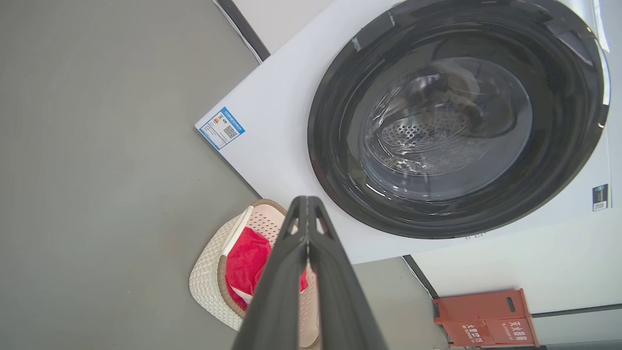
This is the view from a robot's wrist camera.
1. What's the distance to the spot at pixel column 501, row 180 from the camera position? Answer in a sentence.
The spot at pixel column 501, row 180 has a depth from the camera of 48.9 cm.
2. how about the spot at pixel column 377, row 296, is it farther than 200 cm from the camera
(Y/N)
N
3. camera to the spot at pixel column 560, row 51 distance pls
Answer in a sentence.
Relative to the camera, the spot at pixel column 560, row 51 sits at a depth of 34.2 cm.
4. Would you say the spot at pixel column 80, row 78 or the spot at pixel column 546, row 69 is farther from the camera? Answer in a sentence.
Checking the spot at pixel column 80, row 78 against the spot at pixel column 546, row 69, the farther from the camera turns out to be the spot at pixel column 80, row 78.
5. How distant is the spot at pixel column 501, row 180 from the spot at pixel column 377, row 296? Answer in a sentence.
The estimated distance from the spot at pixel column 501, row 180 to the spot at pixel column 377, row 296 is 74.1 cm.
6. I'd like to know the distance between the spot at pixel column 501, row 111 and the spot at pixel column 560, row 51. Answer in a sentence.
The spot at pixel column 501, row 111 and the spot at pixel column 560, row 51 sit about 11.9 cm from each other.
